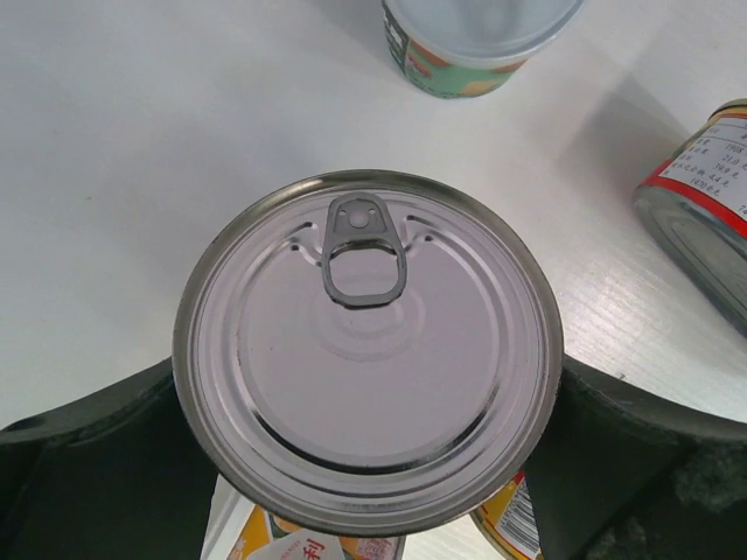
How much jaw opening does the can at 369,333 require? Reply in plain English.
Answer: Close to 0.081 metres.
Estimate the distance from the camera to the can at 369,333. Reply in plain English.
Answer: Maybe 0.095 metres.
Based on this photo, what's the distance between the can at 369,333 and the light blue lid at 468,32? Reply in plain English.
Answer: Close to 0.102 metres.
